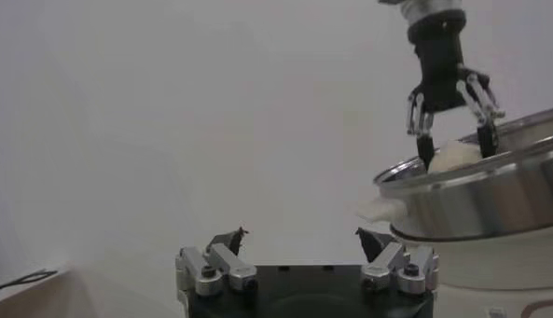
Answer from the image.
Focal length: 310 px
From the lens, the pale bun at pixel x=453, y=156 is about 0.342 m away.
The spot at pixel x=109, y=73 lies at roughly 0.674 m from the camera.
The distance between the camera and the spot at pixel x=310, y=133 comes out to 0.646 m.
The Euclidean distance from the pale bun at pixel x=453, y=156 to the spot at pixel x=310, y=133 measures 0.334 m.
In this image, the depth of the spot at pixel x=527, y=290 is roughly 0.280 m.
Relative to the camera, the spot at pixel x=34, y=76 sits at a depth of 0.689 m.
